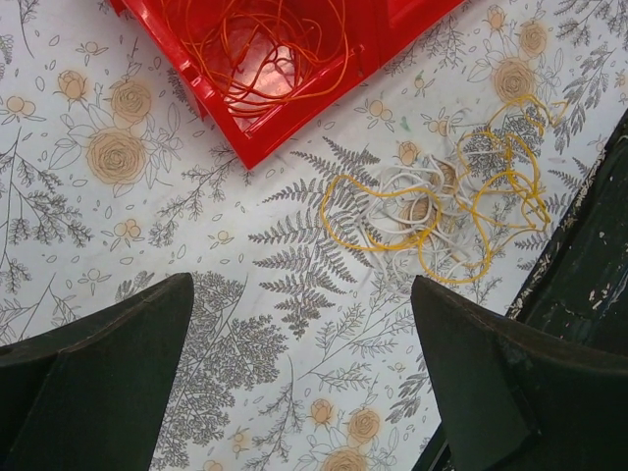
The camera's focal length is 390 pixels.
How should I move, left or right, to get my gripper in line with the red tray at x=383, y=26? Right, I think.
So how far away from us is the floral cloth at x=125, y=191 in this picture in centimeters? The floral cloth at x=125, y=191 sits about 27.3 centimeters away.
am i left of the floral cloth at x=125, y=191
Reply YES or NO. NO.
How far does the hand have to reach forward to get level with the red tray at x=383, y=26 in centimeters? 18.3 centimeters.
